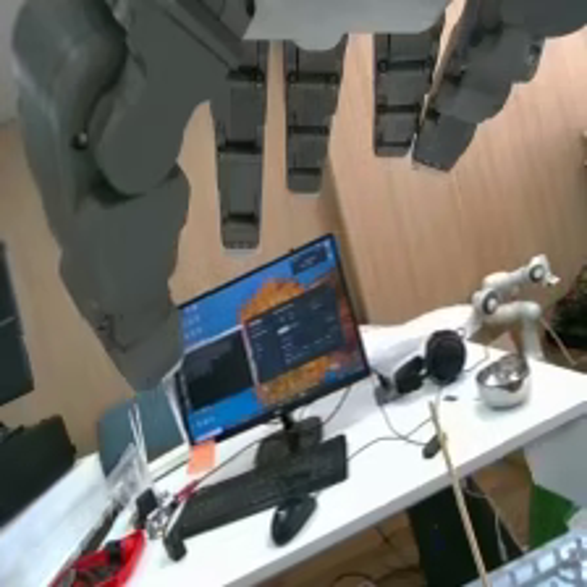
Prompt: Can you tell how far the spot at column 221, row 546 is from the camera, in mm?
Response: about 743mm

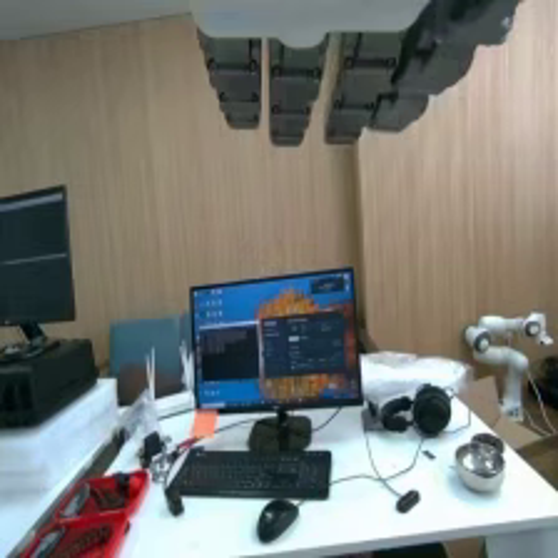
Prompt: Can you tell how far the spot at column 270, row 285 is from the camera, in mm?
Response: about 1111mm

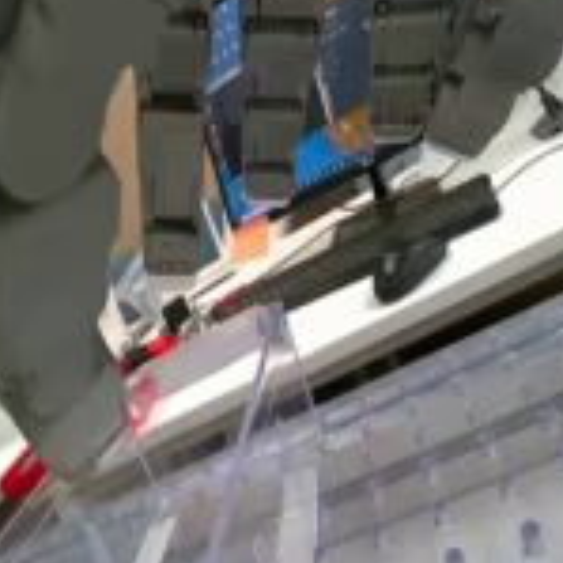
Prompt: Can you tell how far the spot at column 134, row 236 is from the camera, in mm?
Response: about 2789mm

